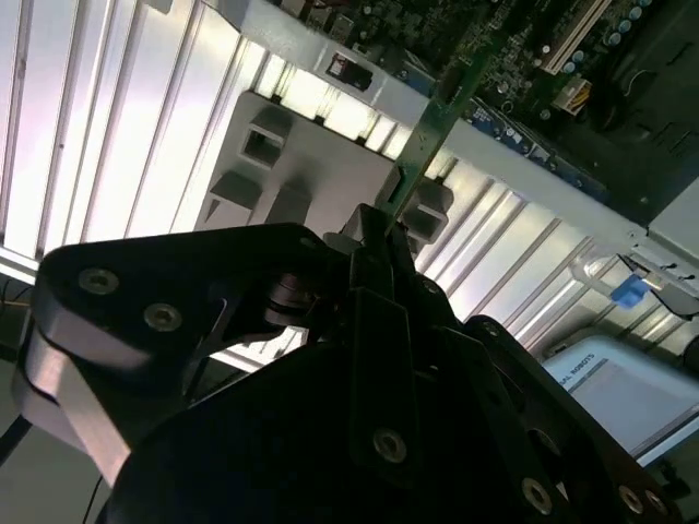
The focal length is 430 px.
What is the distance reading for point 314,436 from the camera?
67 millimetres

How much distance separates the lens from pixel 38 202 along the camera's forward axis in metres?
0.42

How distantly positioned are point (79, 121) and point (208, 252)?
37.1 centimetres

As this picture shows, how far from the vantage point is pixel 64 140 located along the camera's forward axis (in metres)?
0.39

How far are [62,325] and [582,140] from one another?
337 mm

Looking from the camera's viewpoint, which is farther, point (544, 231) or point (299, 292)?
point (544, 231)

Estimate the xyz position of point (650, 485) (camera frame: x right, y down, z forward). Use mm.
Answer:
(60, 45, 85)

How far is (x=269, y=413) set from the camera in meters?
0.07

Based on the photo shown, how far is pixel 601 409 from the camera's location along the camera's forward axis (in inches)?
20.17

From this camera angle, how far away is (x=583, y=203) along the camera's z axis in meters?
0.21

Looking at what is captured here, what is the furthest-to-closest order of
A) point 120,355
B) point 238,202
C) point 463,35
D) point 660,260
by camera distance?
1. point 238,202
2. point 463,35
3. point 660,260
4. point 120,355

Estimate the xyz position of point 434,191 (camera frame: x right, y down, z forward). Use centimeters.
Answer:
(7.8, -6.1, 38.9)

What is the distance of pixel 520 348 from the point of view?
0.12m

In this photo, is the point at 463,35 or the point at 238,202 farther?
the point at 238,202

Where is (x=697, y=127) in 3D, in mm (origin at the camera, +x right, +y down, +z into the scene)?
(183, -70, 224)

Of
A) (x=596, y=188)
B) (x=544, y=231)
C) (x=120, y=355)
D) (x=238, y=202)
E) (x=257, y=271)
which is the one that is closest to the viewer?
(x=120, y=355)

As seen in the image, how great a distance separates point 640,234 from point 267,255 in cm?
21.2

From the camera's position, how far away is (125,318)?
0.07 meters

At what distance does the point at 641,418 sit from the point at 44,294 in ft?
2.13

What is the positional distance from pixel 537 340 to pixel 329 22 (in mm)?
389

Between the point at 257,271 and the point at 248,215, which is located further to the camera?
the point at 248,215

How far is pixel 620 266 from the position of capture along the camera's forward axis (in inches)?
10.49

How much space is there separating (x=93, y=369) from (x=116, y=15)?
14.24 inches
